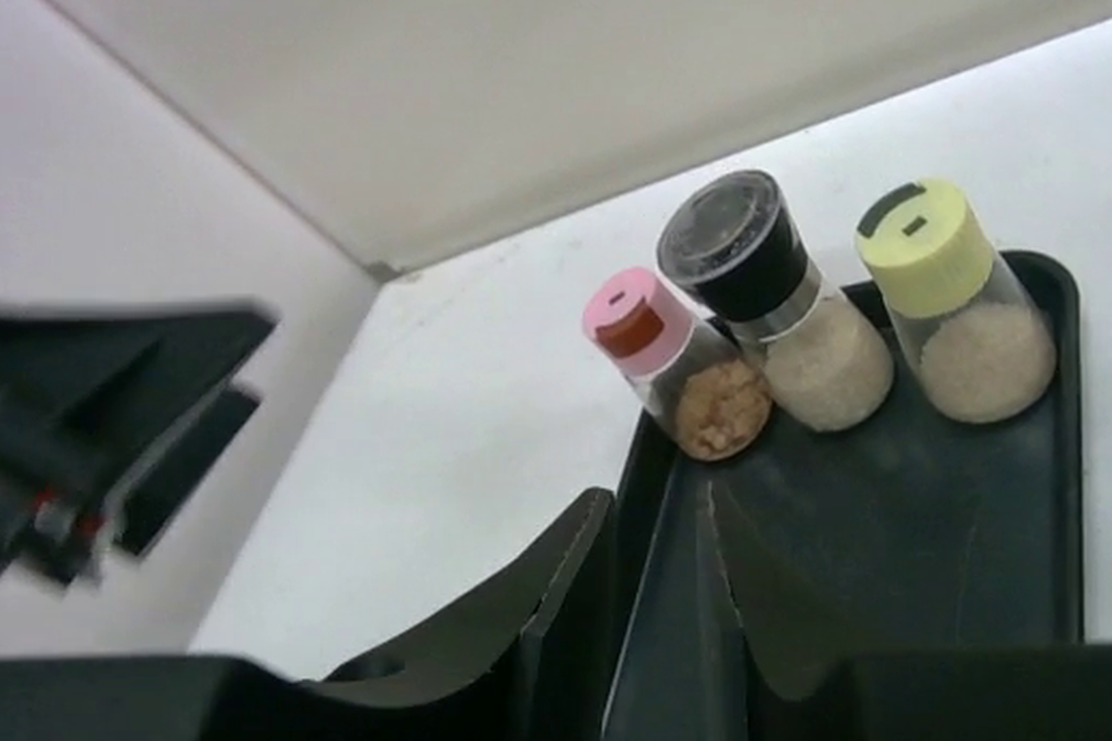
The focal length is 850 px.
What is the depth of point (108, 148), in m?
0.77
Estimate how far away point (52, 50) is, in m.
0.74
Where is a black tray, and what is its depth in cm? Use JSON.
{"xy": [939, 527], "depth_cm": 37.2}
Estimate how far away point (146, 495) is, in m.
0.33
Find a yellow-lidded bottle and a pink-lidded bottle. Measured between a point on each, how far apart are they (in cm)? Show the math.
Yellow-lidded bottle: at (975, 343), depth ≈ 35.1 cm
Pink-lidded bottle: at (690, 377), depth ≈ 43.3 cm
Gap in the image plane ≈ 11.9 cm
Depth gap = 43.3 − 35.1 = 8.2 cm
Distance = √(gap in the image plane² + depth gap²) = √(11.9² + 8.2²) = 14.5 cm
